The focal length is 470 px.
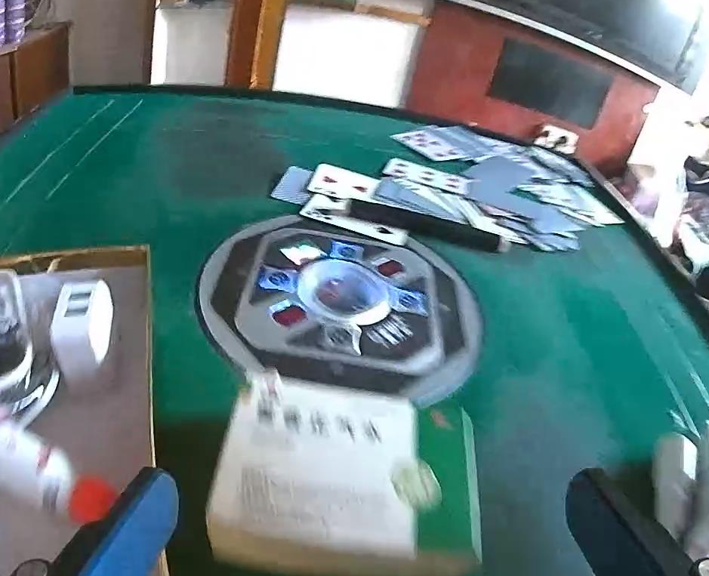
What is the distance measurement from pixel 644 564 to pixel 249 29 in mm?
1574

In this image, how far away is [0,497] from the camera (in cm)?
15.2

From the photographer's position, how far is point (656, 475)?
0.227 m

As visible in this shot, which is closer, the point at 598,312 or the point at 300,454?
the point at 300,454

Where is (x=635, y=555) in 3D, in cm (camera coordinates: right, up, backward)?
(5.3, -4.9, -6.5)

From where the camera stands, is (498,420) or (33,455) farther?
(498,420)

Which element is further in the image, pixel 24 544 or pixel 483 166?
pixel 483 166

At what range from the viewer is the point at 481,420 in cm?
25.1

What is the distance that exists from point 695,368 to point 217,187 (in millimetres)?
461

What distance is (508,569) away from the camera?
0.596 ft

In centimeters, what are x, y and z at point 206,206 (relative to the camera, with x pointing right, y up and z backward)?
(-12.2, 6.9, -36.7)

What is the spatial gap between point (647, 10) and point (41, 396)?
6.438ft

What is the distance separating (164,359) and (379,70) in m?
1.527

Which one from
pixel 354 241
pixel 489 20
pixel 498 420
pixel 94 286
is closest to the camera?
pixel 94 286

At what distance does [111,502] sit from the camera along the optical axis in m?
0.157

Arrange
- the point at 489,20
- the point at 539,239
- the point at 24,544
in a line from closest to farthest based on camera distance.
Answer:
the point at 24,544 → the point at 539,239 → the point at 489,20

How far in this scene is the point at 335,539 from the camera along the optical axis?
14.5 centimetres

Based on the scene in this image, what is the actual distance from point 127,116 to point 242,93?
0.164 meters

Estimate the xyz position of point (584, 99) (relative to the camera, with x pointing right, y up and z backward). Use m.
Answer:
(0.914, 0.791, -1.617)

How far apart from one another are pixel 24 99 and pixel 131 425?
4.772 feet

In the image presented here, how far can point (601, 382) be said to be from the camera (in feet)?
0.967

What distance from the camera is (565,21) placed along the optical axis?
4.278 ft

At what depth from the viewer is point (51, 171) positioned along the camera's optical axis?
377mm
